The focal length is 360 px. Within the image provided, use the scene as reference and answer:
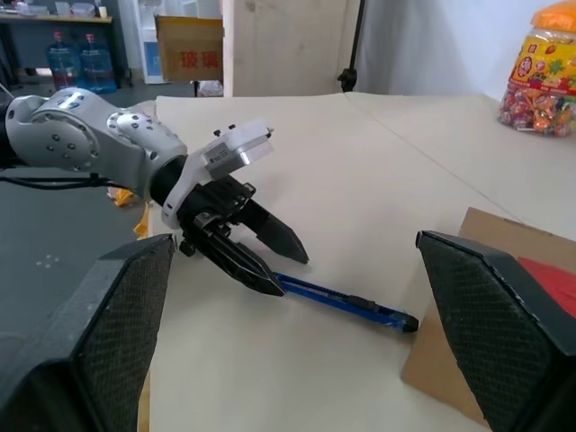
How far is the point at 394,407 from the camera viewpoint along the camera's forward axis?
21.8 cm

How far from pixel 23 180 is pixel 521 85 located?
32.85 inches

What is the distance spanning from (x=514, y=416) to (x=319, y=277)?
248 millimetres

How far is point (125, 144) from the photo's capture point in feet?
0.90

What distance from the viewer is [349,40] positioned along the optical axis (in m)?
1.20

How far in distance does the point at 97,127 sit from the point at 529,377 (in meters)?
0.29

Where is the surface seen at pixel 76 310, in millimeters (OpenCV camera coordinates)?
(-36, 16, 61)

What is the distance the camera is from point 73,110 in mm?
261

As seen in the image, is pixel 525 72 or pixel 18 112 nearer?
pixel 18 112

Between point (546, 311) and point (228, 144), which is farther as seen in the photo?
point (228, 144)

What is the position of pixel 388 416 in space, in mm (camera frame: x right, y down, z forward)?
(63, 121, 213)

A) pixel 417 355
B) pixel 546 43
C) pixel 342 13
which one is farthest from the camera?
pixel 342 13

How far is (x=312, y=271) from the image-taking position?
1.041ft

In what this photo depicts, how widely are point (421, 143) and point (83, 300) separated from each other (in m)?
0.64

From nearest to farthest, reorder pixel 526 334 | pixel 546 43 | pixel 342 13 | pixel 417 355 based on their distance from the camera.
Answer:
pixel 526 334 → pixel 417 355 → pixel 546 43 → pixel 342 13

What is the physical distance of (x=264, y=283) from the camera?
10.81 inches

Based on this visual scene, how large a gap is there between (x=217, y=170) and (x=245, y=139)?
0.03 m

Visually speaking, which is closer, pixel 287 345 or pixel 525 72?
pixel 287 345

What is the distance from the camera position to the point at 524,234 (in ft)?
0.99

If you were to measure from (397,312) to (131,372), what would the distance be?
0.24 meters

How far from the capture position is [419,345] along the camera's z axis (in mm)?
227

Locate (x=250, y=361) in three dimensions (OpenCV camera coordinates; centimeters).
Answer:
(-2.3, 9.9, 24.0)

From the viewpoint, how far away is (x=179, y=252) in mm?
319
